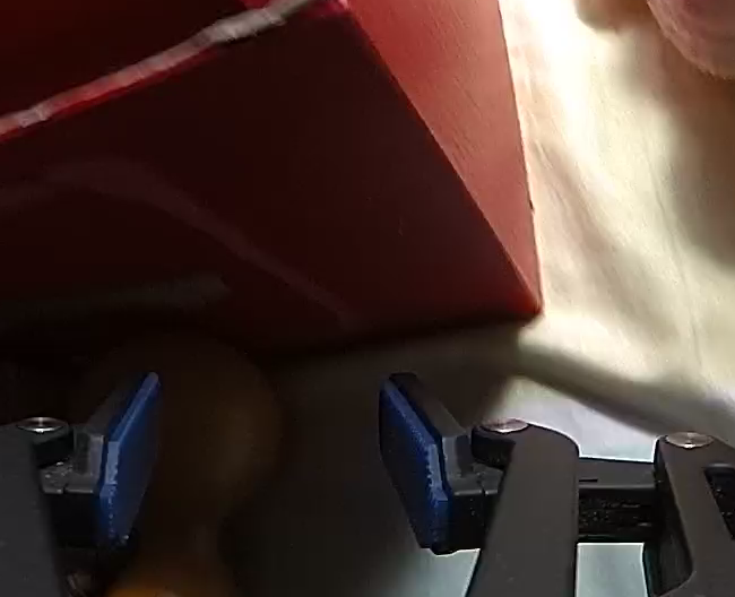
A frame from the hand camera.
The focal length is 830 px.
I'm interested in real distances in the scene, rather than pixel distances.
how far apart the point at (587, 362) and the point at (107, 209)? ~12.0 cm.
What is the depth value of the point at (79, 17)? ~34.0 cm.
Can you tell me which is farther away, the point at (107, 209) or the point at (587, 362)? The point at (587, 362).
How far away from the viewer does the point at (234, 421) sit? ~20.2 cm.
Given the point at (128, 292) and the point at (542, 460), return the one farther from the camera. The point at (128, 292).
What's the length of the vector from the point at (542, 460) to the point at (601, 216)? ~13.5 cm.
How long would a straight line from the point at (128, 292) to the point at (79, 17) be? ~20.5 cm.
